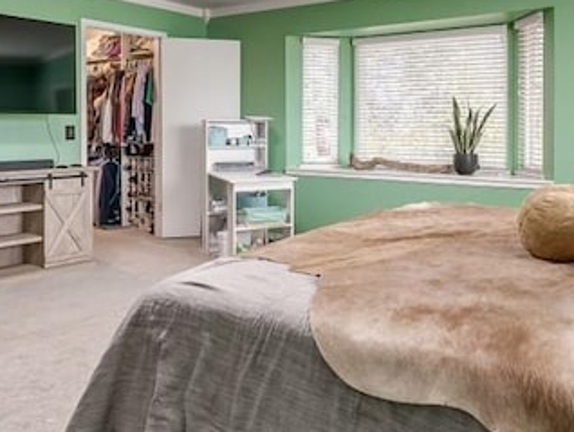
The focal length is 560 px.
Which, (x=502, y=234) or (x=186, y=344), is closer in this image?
(x=186, y=344)

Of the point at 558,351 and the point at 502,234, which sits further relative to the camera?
the point at 502,234

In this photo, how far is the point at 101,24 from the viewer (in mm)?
5103

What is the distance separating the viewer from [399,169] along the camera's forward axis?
4891 mm

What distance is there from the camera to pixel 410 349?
116 centimetres

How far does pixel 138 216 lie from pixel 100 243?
3.40 ft

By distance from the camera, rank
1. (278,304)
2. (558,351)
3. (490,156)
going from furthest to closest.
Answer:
(490,156) > (278,304) > (558,351)

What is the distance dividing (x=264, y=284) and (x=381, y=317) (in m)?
0.39

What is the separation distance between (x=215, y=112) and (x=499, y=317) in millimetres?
4802

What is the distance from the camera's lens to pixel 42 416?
247cm

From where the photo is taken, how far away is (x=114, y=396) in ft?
5.40

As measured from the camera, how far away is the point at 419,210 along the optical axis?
8.92 ft

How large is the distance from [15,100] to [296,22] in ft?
7.86

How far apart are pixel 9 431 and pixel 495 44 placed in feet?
13.2

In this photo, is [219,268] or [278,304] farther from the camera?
[219,268]

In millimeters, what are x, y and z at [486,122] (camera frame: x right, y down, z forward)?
(1694, -790, 4457)

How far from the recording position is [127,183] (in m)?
6.87

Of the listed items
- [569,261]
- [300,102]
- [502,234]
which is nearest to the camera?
[569,261]

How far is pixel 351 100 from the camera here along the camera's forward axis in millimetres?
5350

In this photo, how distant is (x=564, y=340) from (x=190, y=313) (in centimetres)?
91

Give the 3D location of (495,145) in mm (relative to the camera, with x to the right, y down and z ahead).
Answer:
(1771, -590, 4469)

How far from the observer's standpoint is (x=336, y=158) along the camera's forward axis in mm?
5484

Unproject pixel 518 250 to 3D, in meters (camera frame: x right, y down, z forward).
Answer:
(0.82, 0.12, 1.89)
